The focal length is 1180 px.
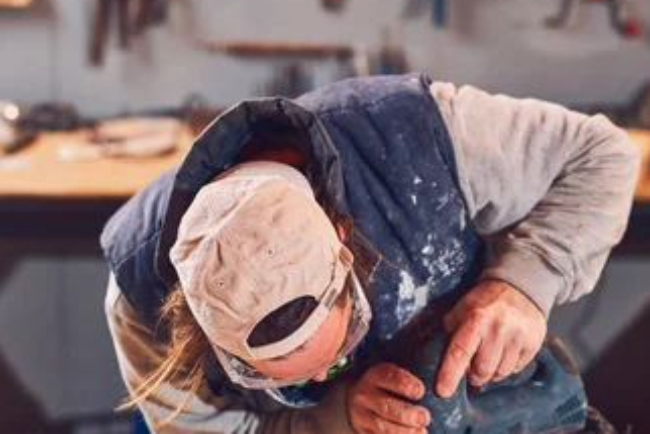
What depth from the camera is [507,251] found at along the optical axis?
182cm

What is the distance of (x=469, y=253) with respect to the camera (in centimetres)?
190

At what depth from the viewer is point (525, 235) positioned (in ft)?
6.08

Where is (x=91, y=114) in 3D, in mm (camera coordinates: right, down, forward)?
(-711, -314, 3590)

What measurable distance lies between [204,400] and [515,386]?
47cm

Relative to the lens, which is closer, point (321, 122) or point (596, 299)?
point (321, 122)

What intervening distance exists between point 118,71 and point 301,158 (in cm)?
206

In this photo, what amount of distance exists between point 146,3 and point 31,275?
3.02ft

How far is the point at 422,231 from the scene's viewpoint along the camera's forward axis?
1818 millimetres

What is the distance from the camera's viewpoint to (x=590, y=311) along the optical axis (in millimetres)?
3782

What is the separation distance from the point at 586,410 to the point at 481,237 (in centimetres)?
34

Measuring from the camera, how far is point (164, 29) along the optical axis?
3535mm

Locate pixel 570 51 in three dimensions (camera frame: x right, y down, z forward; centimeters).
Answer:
(74, -50, 360)

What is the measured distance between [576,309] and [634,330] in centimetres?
21

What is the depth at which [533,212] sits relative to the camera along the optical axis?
1899mm

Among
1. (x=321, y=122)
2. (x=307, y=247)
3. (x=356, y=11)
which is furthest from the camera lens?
(x=356, y=11)

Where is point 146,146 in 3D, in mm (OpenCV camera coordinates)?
(-482, -191, 3177)

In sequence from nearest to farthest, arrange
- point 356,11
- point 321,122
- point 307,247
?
1. point 307,247
2. point 321,122
3. point 356,11

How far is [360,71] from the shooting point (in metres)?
3.49

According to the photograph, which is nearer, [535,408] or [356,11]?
[535,408]

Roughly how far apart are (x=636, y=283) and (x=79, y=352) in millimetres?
1783

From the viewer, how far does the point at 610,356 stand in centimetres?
383

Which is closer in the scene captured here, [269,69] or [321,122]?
[321,122]
